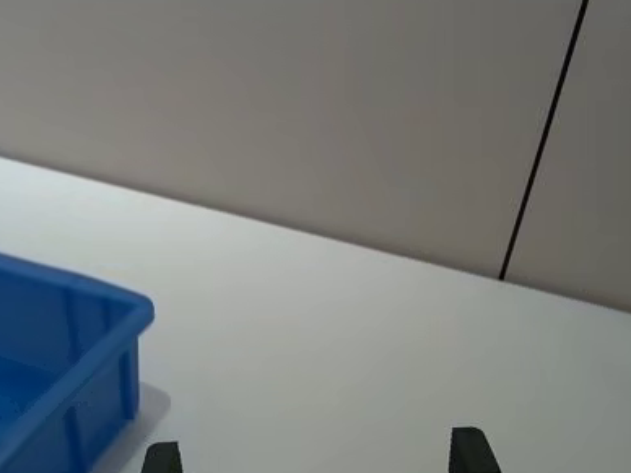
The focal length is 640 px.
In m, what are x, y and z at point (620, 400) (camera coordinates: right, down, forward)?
(0.195, 0.105, 0.405)

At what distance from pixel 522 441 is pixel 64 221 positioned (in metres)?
0.40

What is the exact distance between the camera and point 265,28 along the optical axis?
51.2cm

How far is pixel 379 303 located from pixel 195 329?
138 mm

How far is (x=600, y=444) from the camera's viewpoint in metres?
0.37

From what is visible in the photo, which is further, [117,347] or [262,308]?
[262,308]

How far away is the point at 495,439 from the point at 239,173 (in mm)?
326

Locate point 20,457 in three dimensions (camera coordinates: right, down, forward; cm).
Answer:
(-12.1, 9.0, 25.1)

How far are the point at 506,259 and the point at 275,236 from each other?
195mm

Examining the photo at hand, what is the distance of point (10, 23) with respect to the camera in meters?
0.58

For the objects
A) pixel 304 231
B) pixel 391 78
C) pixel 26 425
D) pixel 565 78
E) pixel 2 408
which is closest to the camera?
pixel 26 425

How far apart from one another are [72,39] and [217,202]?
0.622 ft

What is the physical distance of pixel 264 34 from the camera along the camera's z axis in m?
0.52

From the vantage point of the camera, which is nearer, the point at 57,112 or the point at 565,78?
the point at 565,78

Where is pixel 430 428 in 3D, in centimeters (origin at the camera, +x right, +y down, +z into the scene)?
(6.8, 11.4, 37.4)

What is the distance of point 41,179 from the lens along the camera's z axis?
24.16 inches

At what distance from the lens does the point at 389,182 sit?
540 mm

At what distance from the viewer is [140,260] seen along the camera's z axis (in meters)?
0.51

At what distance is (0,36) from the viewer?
59.3cm

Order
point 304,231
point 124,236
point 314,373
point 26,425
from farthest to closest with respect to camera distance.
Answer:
1. point 304,231
2. point 124,236
3. point 314,373
4. point 26,425

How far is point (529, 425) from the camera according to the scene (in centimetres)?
38.2

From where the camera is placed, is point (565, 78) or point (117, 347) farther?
point (565, 78)

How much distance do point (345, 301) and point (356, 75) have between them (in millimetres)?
175
